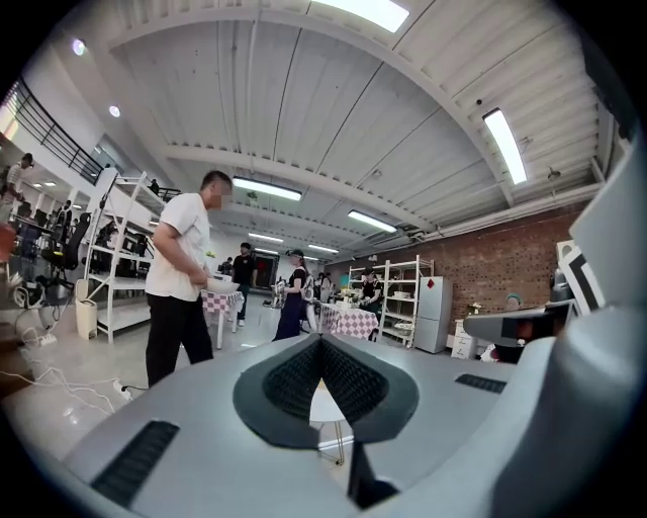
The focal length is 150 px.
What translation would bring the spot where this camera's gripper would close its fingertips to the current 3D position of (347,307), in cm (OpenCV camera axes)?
(42.2, 59.5, 198.9)

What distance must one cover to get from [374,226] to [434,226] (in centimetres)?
153.0

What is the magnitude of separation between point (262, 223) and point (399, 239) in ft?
13.850

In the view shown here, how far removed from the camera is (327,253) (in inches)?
229.52

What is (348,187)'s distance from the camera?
2425mm

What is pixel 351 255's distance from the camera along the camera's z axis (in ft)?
19.385

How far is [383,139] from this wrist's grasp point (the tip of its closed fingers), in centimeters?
220.1

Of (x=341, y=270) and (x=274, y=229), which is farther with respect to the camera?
(x=341, y=270)

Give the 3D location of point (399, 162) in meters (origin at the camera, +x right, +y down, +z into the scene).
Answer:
(1.154, -1.388, 1.749)

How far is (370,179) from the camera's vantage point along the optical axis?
2236 millimetres

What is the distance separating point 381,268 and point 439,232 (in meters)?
1.910

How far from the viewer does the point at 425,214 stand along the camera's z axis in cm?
285.2

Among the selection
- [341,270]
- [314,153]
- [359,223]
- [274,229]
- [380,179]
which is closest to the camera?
[314,153]

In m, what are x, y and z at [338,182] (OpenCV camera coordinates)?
(0.354, -1.331, 2.374)

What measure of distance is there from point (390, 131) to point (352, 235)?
3.349 m

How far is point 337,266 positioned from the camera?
688.4 centimetres

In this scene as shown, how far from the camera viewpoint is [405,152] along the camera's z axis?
155.6cm

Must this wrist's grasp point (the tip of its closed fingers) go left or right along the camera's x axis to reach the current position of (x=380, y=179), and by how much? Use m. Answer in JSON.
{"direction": "right", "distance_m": 1.020}

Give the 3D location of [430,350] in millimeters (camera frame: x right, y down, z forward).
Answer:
(2115, 1664, 2223)

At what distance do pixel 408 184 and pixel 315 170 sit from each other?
1.548m

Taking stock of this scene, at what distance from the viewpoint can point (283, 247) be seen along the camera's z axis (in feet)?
18.953

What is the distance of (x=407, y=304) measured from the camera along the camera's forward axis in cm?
351.4

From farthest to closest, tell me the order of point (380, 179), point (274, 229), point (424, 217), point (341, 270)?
point (341, 270) > point (274, 229) > point (424, 217) > point (380, 179)

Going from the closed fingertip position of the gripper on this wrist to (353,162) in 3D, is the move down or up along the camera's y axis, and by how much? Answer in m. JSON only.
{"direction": "up", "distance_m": 1.497}

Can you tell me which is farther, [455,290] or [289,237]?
[289,237]

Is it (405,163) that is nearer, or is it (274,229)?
(405,163)

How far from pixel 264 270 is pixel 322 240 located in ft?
8.777
